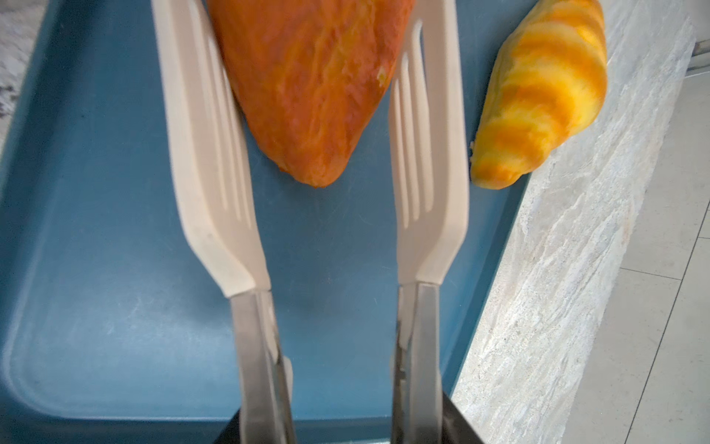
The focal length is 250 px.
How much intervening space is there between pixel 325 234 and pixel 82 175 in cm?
10.4

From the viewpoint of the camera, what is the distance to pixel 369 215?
15.3 cm

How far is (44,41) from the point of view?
8.3cm

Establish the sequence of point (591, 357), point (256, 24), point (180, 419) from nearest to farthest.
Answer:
1. point (256, 24)
2. point (180, 419)
3. point (591, 357)

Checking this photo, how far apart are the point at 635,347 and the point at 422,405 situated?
533 millimetres

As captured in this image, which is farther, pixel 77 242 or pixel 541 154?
pixel 541 154

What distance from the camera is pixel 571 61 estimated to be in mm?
143

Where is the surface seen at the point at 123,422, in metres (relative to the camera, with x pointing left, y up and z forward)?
(0.102, -0.079, 0.115)

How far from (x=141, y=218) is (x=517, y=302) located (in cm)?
31.2

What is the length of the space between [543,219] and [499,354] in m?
0.14

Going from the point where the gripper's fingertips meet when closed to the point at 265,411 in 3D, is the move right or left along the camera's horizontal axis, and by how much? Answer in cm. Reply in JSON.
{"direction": "left", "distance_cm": 1.7}

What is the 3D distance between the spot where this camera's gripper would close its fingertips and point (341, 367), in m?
0.08

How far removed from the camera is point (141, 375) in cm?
11.6

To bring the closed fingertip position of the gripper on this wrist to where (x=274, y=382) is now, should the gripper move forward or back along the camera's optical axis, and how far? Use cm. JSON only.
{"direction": "back", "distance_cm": 3.5}

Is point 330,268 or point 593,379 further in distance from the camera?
point 593,379

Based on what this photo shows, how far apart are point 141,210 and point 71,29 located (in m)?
0.06

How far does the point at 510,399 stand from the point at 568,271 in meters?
0.15

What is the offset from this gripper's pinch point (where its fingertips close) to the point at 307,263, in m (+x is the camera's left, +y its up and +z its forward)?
(0.019, 0.038, 0.046)

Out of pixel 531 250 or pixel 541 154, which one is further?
pixel 531 250

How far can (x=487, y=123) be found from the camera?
0.555ft

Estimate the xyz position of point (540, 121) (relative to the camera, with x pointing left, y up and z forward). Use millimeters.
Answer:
(-123, 69, 154)

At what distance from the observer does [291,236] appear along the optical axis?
0.440 ft

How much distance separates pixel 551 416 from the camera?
0.34m

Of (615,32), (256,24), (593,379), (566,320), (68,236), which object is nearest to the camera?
(256,24)

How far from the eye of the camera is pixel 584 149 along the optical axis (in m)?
0.26

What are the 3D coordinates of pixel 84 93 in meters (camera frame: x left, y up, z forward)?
(0.096, 0.051, 0.093)

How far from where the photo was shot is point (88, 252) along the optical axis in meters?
0.10
